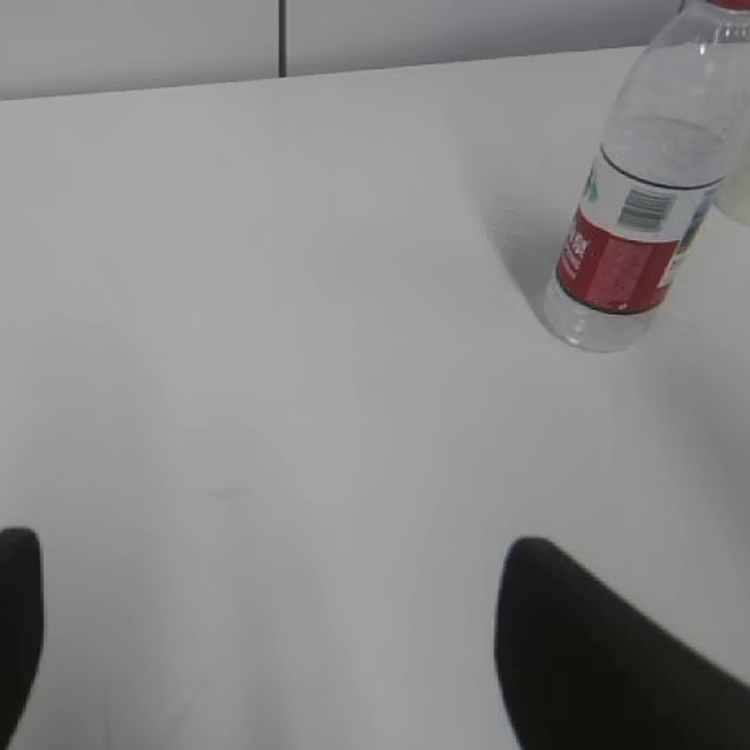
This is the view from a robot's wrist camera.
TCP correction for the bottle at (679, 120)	185 mm to the right and 44 mm up
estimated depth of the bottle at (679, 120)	364 mm
